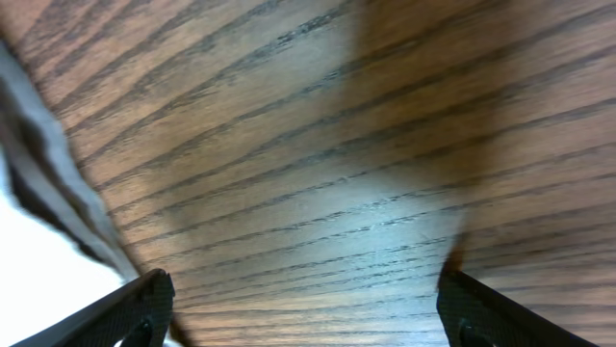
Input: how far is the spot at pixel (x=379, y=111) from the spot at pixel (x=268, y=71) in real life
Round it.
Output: 3 centimeters
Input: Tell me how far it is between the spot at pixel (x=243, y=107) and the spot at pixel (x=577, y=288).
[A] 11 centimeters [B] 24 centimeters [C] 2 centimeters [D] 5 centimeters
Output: [A]
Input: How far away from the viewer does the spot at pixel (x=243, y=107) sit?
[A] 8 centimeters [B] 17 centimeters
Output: [A]
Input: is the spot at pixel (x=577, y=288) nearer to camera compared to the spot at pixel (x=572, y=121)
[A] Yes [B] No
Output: [B]
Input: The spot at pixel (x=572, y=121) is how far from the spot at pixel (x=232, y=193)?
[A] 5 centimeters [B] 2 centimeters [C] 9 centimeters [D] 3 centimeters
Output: [C]
